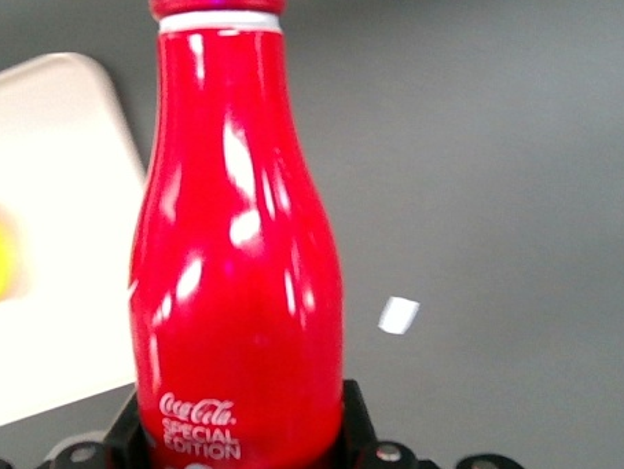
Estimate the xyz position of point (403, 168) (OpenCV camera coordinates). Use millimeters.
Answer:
(69, -51, 412)

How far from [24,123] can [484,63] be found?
362 mm

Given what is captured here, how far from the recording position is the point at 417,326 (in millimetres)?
426

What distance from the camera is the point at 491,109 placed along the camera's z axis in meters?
0.407

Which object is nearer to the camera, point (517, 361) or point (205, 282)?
point (205, 282)

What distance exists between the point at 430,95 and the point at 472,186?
7.6 cm

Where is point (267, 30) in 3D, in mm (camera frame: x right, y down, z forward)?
(-9, -40, 102)

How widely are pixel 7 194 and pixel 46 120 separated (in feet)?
0.227

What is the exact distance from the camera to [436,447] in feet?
1.407

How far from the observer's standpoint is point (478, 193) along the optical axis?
41.4 cm

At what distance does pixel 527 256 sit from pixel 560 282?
3.3 cm

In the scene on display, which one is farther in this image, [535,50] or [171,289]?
[535,50]

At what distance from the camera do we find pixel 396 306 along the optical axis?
0.424 meters

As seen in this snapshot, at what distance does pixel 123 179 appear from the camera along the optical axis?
41.3 centimetres

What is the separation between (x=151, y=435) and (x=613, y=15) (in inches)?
17.29

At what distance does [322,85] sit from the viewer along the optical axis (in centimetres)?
40.4

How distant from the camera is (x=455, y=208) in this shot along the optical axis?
1.365ft

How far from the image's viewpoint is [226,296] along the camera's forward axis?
100 mm

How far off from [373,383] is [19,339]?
0.293 m

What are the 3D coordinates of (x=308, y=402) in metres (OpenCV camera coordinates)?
(-0.001, 0.035, 0.111)
